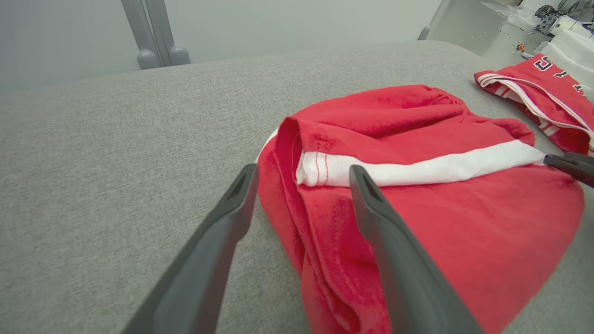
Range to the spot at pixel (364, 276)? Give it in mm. Somewhere near 98 mm.
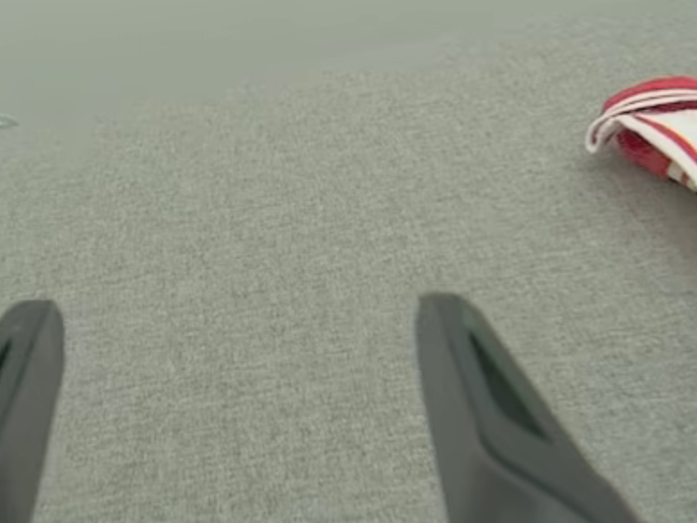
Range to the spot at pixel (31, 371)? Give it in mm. Somewhere near 90 mm.
